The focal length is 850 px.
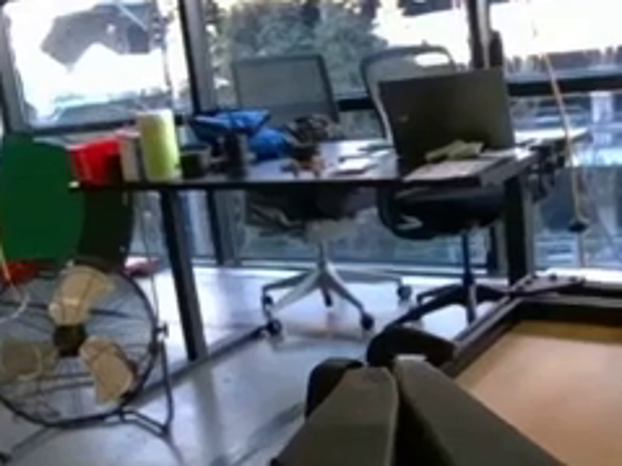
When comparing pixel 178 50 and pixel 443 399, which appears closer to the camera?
pixel 443 399

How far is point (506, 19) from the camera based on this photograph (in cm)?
332.5

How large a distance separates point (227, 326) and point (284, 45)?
52.32 inches

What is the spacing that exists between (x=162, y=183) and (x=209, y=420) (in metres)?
0.731

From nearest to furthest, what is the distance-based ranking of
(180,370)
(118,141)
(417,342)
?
(417,342) → (118,141) → (180,370)

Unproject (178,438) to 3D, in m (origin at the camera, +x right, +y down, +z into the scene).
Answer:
(-0.388, 0.603, 2.452)

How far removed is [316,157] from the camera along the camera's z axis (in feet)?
8.447

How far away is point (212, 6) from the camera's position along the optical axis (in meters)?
3.985

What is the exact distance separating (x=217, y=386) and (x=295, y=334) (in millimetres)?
493

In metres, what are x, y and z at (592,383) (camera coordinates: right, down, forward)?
(0.218, 0.118, 0.648)

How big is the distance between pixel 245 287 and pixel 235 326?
0.517 metres

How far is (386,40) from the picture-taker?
359.7cm

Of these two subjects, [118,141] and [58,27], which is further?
[58,27]

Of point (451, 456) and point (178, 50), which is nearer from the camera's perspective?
point (451, 456)

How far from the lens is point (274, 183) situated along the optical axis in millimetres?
2276

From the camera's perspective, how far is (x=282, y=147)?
2685mm

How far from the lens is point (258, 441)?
2.363 m

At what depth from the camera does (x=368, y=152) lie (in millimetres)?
2535

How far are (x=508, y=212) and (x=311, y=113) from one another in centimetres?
146.3

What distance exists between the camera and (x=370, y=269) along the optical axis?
11.966 ft

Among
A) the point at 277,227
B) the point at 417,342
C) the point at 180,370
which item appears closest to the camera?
the point at 417,342

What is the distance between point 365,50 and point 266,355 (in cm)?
143.4

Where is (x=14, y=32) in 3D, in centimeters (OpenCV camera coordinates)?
(-162.9, -109.7, 465.4)
